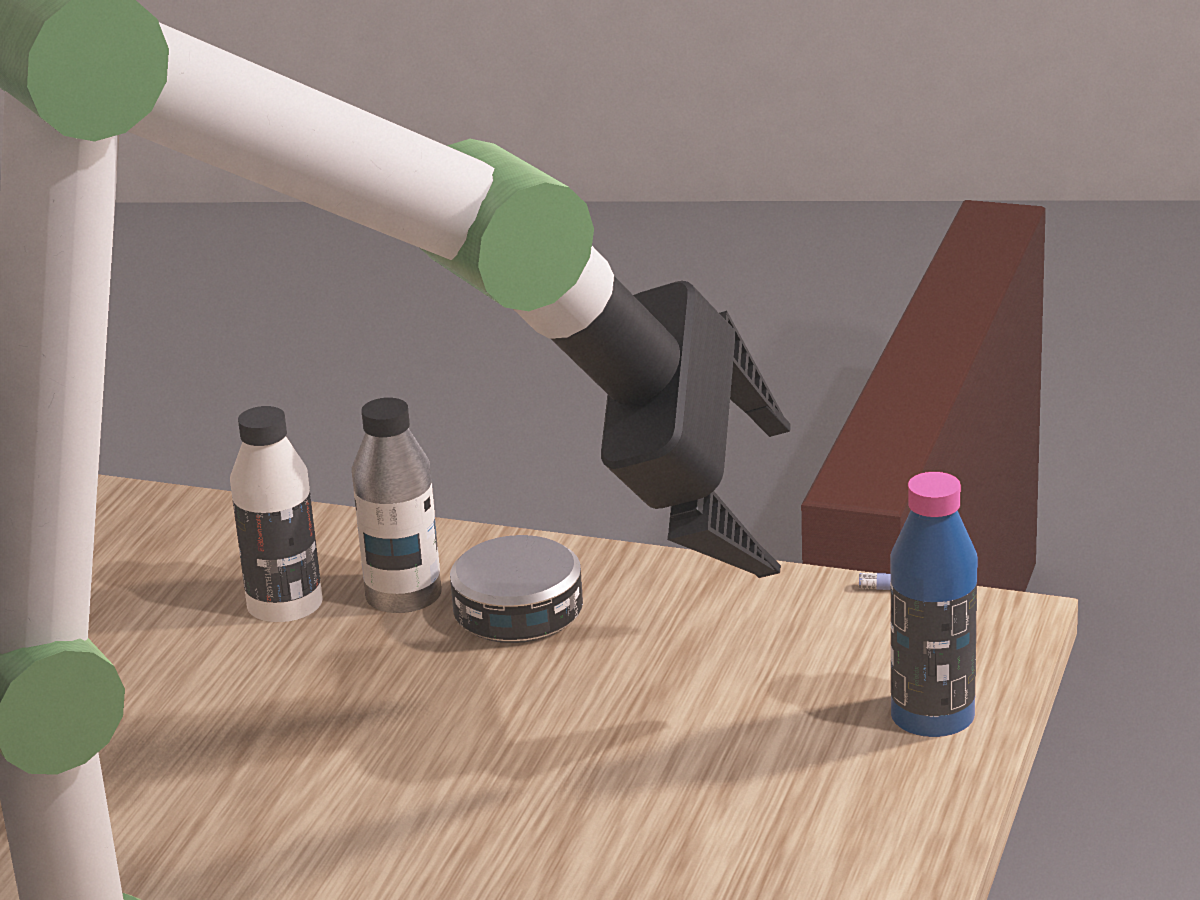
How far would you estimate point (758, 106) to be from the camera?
458.9cm

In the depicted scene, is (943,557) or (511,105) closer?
(943,557)

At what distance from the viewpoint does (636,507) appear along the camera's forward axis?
12.421 feet

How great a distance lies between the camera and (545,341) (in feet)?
13.94

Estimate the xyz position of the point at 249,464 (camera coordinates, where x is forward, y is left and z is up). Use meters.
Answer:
(1.767, 0.224, -0.009)

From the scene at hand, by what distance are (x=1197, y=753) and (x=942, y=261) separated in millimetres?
645

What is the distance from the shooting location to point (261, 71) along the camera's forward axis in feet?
4.34

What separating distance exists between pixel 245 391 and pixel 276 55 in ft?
2.48

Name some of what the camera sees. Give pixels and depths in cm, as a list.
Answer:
- bottle [933, 612]: 161.7 cm

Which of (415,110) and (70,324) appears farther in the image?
(415,110)

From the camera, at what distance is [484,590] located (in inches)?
69.56

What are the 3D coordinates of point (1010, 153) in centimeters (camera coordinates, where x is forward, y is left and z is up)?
(457.8, -68.0, 49.1)

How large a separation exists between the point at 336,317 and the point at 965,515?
1.56 m

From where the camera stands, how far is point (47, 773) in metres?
1.38

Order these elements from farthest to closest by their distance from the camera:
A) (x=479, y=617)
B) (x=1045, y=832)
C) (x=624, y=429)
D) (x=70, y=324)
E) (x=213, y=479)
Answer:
(x=213, y=479) > (x=1045, y=832) > (x=479, y=617) > (x=624, y=429) > (x=70, y=324)

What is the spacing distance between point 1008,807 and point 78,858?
537mm

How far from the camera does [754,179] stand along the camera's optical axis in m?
4.65

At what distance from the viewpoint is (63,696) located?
4.487ft
